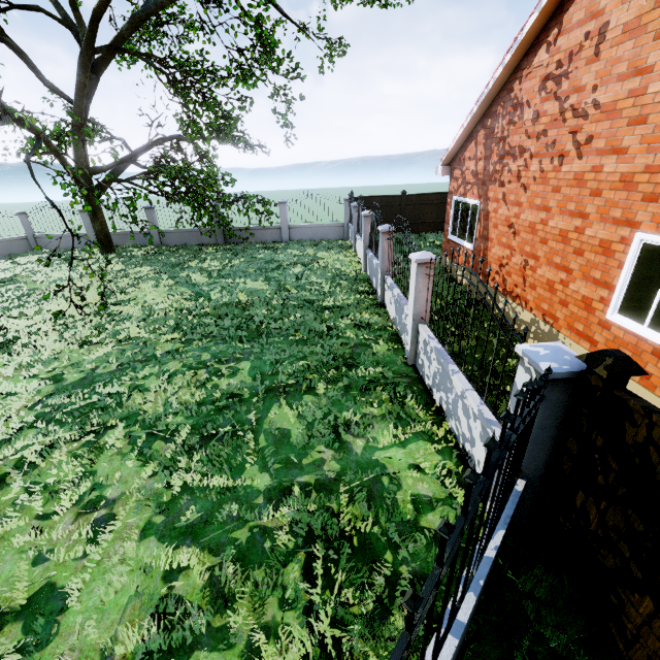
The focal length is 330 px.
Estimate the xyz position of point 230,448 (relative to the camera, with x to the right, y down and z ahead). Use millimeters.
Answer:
(-1574, 1867, 5219)

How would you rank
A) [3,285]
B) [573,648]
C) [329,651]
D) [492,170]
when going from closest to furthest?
[573,648]
[329,651]
[492,170]
[3,285]

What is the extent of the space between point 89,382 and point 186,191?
37.9 feet

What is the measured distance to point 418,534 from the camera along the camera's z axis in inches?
148

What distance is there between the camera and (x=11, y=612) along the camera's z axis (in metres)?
3.45

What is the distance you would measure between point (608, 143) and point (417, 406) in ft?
17.3

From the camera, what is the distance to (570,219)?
617 centimetres

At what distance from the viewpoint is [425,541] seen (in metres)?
3.79

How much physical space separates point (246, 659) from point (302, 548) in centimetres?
108

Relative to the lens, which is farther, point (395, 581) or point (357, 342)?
point (357, 342)

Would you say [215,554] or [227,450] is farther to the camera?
[227,450]

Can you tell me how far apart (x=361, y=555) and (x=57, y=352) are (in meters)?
8.81

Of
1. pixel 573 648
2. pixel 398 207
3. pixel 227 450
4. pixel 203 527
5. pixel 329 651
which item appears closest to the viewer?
pixel 573 648

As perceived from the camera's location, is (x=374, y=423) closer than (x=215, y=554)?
No

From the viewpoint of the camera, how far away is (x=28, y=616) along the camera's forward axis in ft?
11.2

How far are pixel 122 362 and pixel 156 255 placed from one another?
35.8 ft

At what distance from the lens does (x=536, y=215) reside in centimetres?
710

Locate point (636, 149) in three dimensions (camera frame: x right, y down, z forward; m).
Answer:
(4.51, -2.66, 4.85)

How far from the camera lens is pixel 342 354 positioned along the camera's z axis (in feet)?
24.7

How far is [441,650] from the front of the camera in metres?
2.19

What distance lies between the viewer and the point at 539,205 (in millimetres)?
6984

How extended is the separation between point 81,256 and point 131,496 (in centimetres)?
1830

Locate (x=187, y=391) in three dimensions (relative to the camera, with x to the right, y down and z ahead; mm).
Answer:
(-2872, 1234, 6637)
